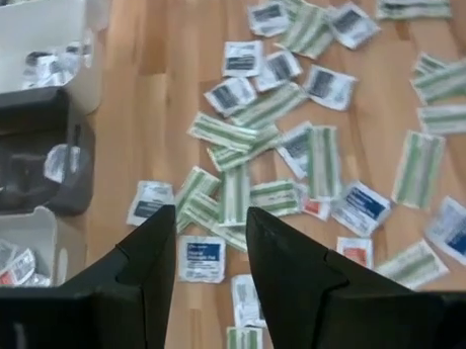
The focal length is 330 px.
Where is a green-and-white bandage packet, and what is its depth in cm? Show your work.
Location: (228, 136)
Opposite edges: (193, 123), (253, 142)
Span in pixels = √((253 - 193)² + (142 - 123)²) = 63 px
Physical span ≈ 8.0 cm
Distance = focal length × physical span / span in pixels = 330 × 8.0 / 63 = 41.9 cm
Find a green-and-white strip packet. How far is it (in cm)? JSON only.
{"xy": [417, 172], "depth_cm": 34.4}
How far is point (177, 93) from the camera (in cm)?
43.0
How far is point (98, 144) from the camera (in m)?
0.43
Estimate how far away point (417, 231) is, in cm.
32.5
